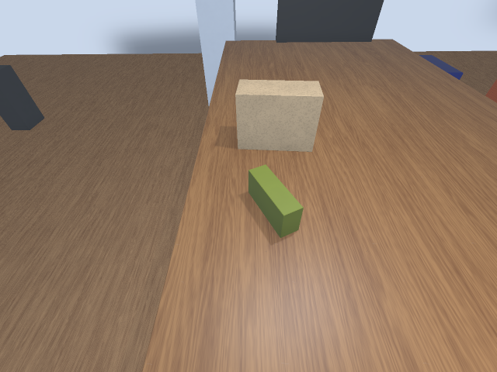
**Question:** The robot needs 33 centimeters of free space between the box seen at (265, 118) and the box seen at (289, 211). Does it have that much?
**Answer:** No.

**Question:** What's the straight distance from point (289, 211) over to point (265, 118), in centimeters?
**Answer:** 29 centimeters.

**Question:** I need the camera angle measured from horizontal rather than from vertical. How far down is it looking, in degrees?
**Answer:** 44 degrees.

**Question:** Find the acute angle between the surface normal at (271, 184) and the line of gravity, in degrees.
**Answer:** 0 degrees.

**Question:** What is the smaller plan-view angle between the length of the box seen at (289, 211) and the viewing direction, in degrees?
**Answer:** 26 degrees.

